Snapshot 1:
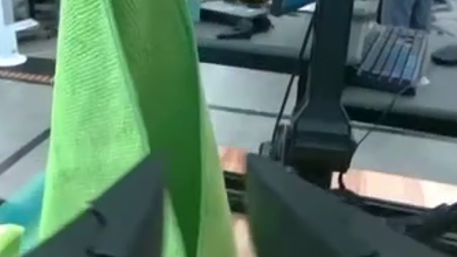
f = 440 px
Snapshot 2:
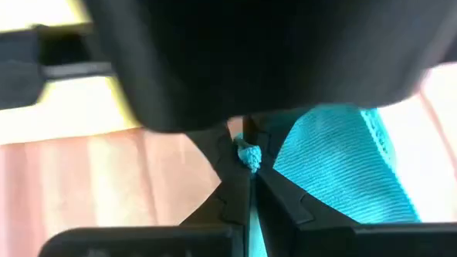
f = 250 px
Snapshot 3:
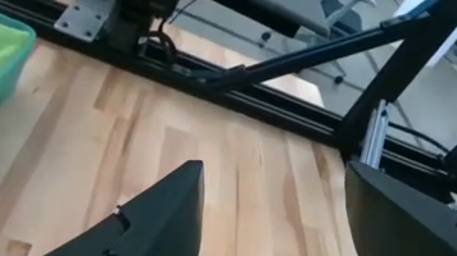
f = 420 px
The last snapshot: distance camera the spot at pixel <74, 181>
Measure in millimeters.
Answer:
390 millimetres.
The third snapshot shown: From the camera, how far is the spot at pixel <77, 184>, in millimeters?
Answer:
387 millimetres.
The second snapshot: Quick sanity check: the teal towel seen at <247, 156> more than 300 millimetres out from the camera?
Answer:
No.
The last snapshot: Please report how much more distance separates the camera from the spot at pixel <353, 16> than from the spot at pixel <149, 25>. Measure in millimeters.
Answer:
2458 millimetres.
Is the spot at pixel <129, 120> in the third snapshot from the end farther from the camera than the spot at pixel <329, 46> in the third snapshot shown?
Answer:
No.
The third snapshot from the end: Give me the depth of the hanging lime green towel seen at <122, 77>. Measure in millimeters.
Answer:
136 millimetres.
